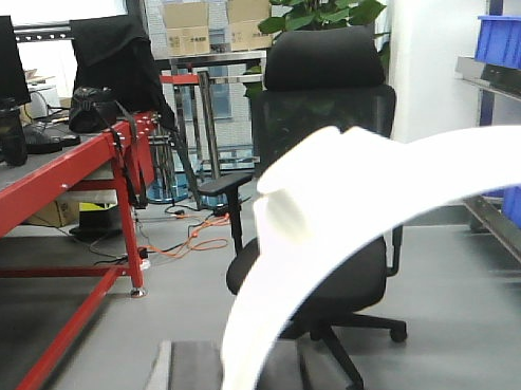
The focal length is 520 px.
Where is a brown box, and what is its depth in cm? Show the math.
Pixel: (186, 20)
Edge pixels: (166, 30), (208, 27)
Apparent size = √((208 − 166)² + (30 − 27)²) = 42 px
Real size ≈ 26.6 cm
Distance = focal length × real size ÷ apparent size = 520 × 26.6 ÷ 42 = 329.3 cm
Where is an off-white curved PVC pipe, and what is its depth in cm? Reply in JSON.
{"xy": [386, 182], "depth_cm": 8.2}
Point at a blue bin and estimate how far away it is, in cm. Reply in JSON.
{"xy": [513, 41], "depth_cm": 187.8}
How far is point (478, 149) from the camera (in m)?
0.083
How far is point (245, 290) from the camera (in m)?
0.093
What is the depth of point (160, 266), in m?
2.660
